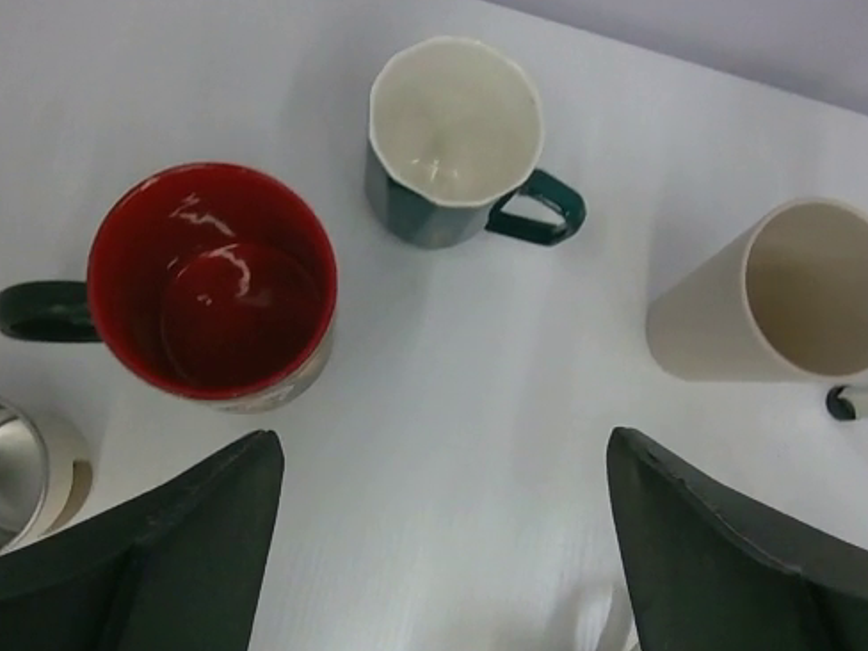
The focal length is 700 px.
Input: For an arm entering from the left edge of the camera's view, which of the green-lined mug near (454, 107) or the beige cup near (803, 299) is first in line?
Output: The green-lined mug
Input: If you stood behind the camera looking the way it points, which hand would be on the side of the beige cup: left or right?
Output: Right
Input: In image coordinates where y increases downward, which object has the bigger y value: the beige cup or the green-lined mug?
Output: The beige cup
